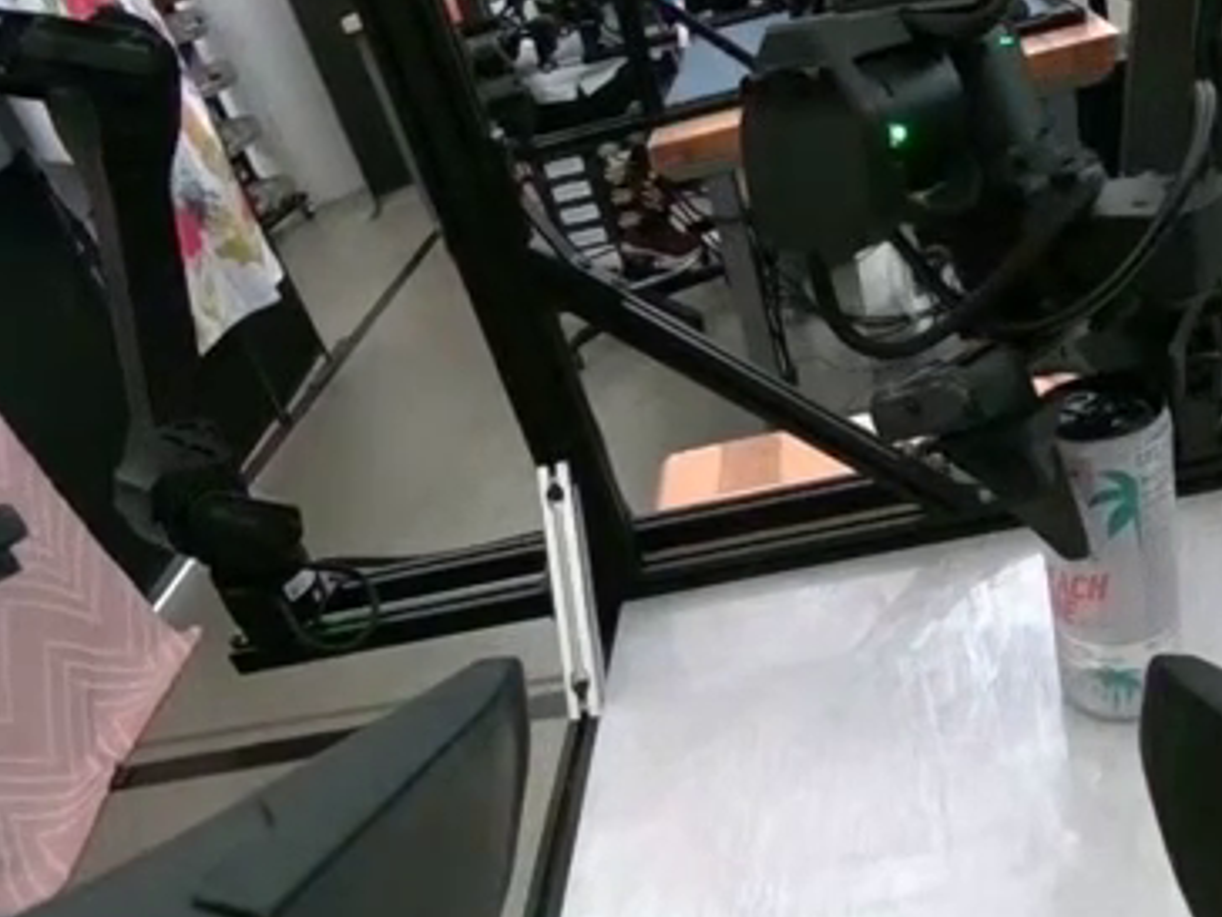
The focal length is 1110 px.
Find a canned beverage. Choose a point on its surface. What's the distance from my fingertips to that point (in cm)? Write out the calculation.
Where the fingertips would meet: at (836, 733), depth ~ 10.9 cm
Canned beverage: at (1112, 559), depth ~ 47.2 cm
Ahead = object depth - fingertip depth = 47.2 - 10.9 = 36.3 cm
Right of the fingertips ~ 15.4 cm
Down from the fingertips ~ -1.2 cm
Straight-line distance = sqrt(ahead**2 + right**2 + down**2) = sqrt(36.3**2 + 15.4**2 + (-1.2)**2) = 39.4 cm
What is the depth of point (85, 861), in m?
2.038
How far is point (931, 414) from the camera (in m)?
0.406
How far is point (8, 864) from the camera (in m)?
1.894
